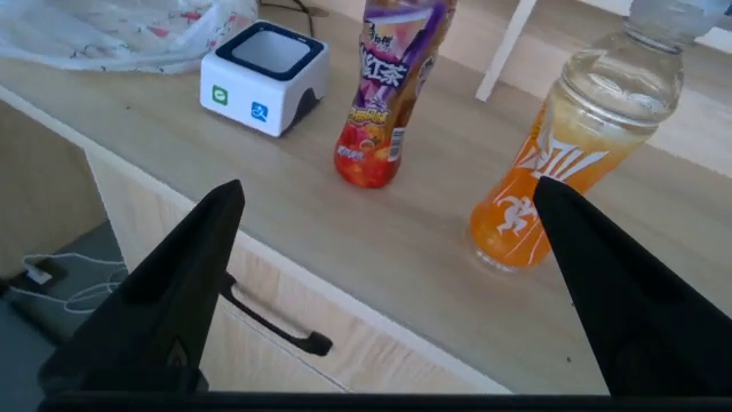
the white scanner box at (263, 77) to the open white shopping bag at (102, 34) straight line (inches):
10.4
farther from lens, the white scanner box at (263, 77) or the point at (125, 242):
point at (125, 242)
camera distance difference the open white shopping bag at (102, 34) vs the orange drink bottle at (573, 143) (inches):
9.0
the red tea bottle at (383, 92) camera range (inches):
11.6
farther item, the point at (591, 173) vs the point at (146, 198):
point at (146, 198)
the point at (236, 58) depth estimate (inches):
14.8
